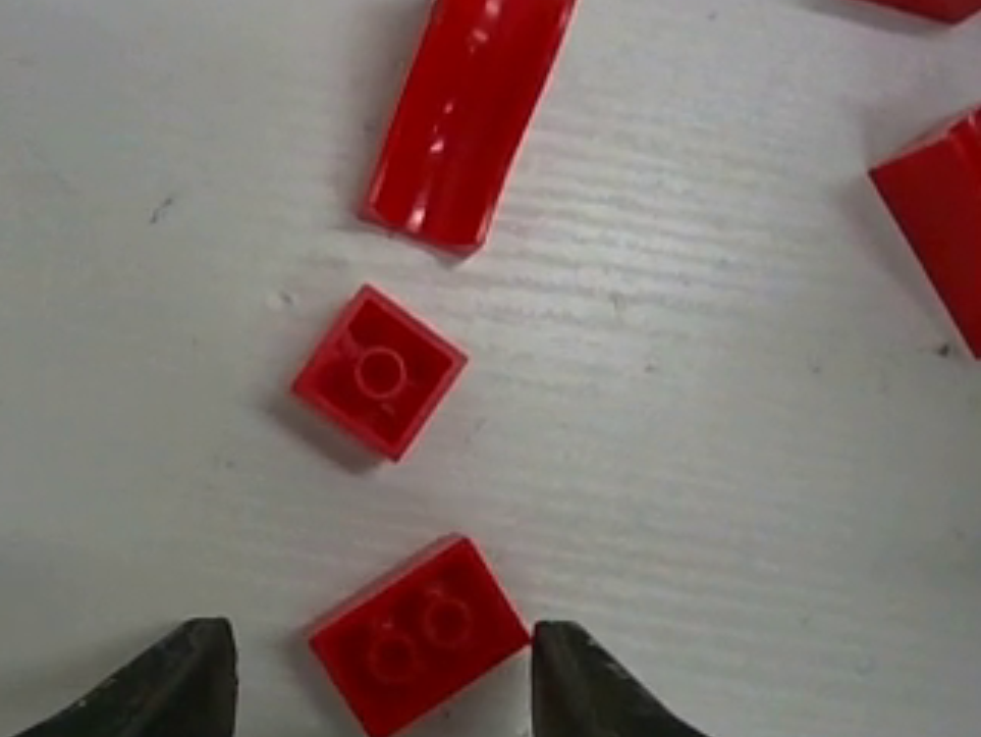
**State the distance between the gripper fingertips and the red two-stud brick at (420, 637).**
0.3 centimetres

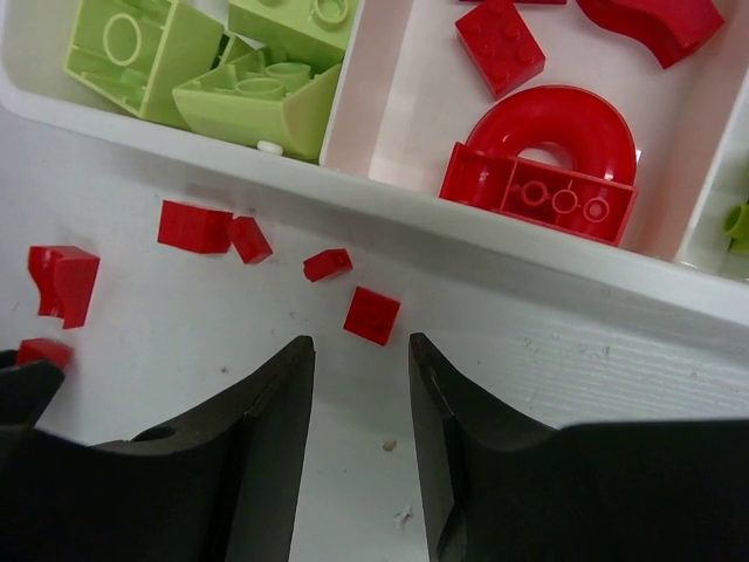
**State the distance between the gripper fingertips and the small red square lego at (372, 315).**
1.3 centimetres

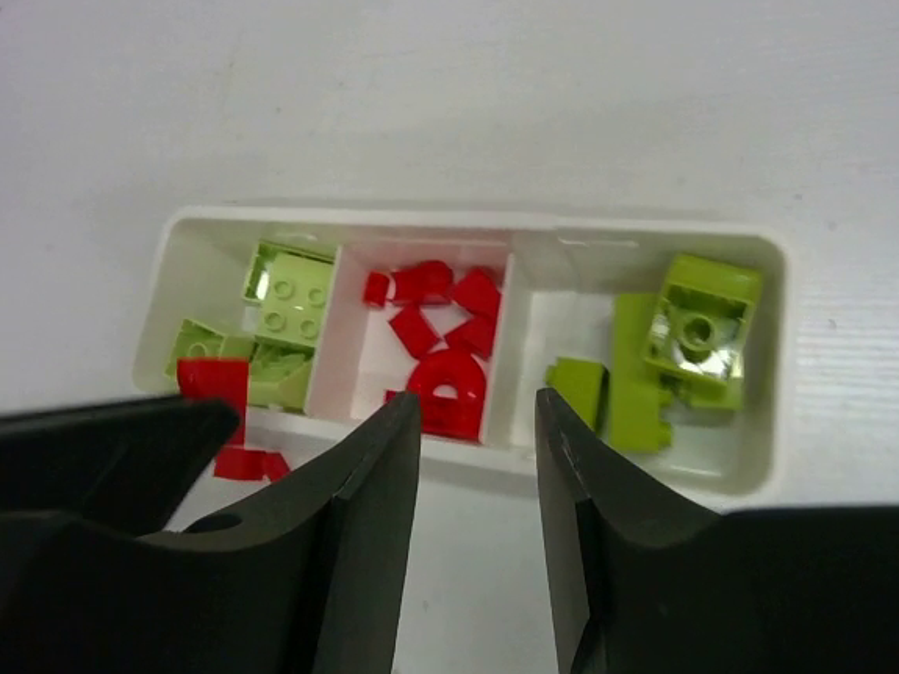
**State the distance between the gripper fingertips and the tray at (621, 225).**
11.3 centimetres

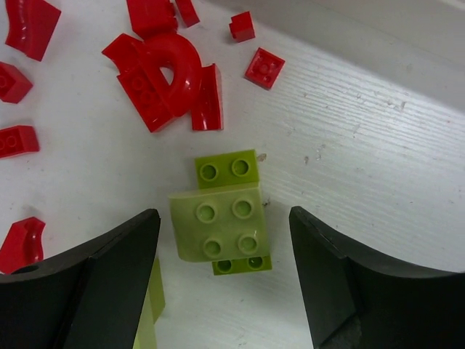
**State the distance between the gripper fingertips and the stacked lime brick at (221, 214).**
2.3 centimetres

